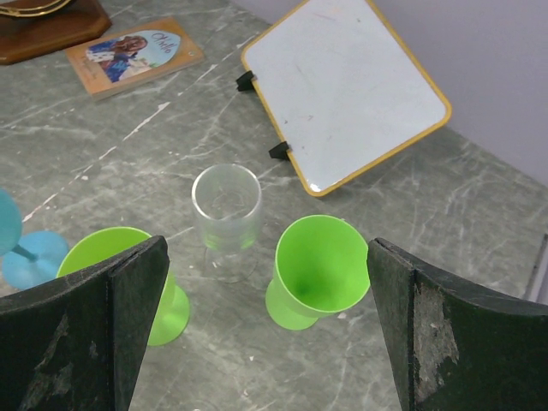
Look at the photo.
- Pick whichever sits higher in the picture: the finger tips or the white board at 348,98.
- the white board at 348,98
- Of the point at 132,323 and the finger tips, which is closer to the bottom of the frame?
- the point at 132,323
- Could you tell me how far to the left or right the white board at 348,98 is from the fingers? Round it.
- right: 10 centimeters
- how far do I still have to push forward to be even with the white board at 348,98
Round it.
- 33 centimeters
